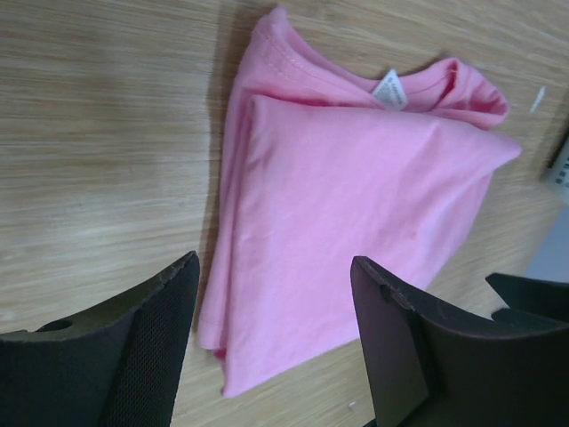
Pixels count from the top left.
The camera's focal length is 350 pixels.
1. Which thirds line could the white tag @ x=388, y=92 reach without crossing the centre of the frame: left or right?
Right.
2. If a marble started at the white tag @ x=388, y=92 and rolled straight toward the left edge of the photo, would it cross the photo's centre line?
Yes.
